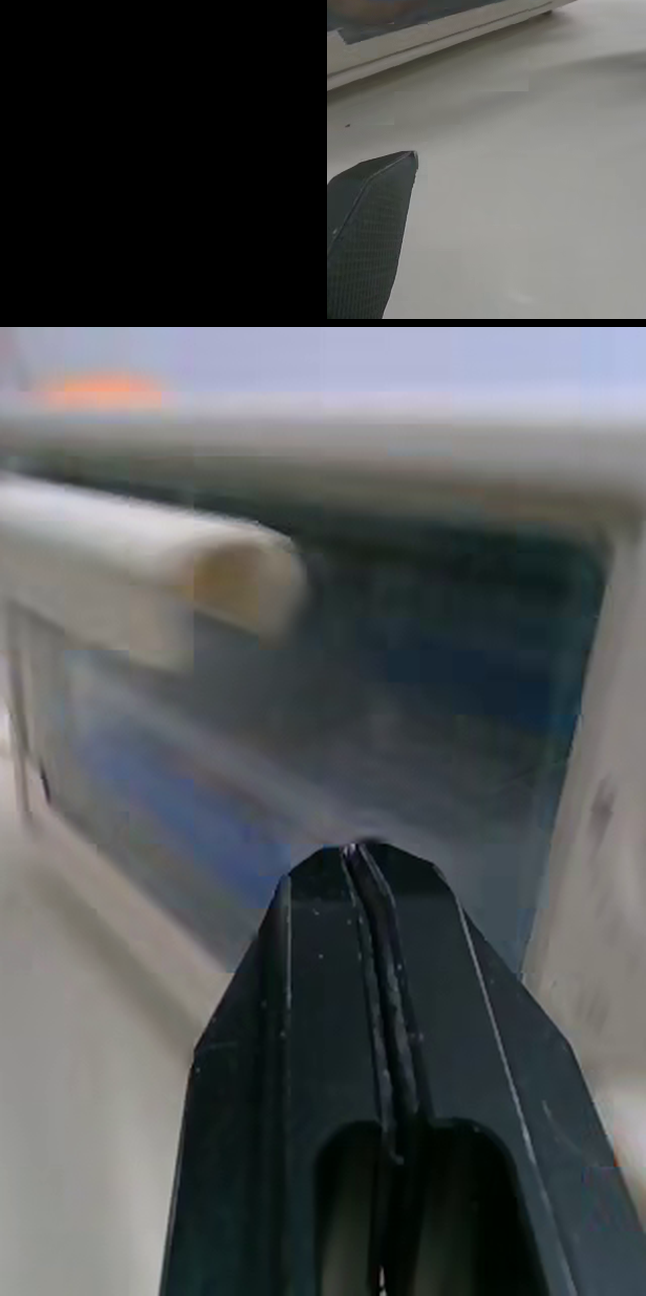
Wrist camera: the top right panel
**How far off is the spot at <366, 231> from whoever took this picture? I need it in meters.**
~0.074 m

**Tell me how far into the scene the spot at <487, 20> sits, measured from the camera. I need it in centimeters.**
~34.6 cm

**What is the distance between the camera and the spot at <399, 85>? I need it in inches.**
~12.7 in

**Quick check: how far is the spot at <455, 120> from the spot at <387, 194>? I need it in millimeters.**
~212 mm

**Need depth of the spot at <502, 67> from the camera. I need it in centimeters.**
~35.1 cm

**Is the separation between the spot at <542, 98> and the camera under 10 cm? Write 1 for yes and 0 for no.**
0

